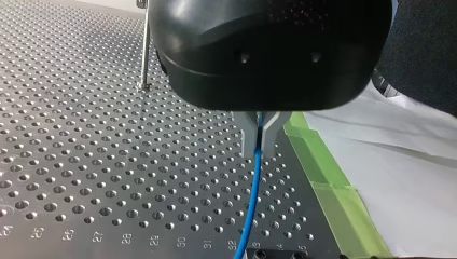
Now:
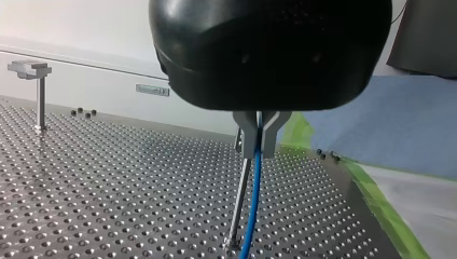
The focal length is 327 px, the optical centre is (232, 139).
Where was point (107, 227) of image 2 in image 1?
[38, 73]
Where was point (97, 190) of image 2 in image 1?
[28, 49]
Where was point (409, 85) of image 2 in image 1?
out of view
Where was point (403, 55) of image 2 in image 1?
out of view
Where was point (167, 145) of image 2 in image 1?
[94, 21]
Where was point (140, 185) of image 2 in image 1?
[67, 48]
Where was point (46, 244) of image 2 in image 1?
out of view
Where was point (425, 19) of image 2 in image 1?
out of view
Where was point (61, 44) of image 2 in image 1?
out of view
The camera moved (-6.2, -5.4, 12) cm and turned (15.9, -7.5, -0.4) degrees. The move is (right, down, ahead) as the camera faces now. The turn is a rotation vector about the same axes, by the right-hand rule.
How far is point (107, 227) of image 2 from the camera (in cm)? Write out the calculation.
In image 1: (38, 73)
Lens distortion: small
With the camera's turn undone = (38, 73) rotated by (-15.9, 7.5, 0.4) degrees = (95, 165)
Disparity in y = 165 - 227 = -62 px
Pixels from centre = 165 - 139 = 26 px
Depth = (focal length * move down - pixels from centre * move ahead) / disparity = (327 * (-5.4) - 26 * 12) / (-62) = (-1765.8 - 312) / (-62) = -2077.8 / (-62) = 33.5 cm
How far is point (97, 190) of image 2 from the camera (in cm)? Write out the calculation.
In image 1: (28, 49)
Lens distortion: small
With the camera's turn undone = (28, 49) rotated by (-15.9, 7.5, 0.4) degrees = (89, 144)
Disparity in y = 144 - 190 = -46 px
Pixels from centre = 144 - 139 = 5 px
Depth = (focal length * move down - pixels from centre * move ahead) / disparity = (327 * (-5.4) - 5 * 12) / (-46) = (-1765.8 - 60) / (-46) = -1825.8 / (-46) = 39.7 cm
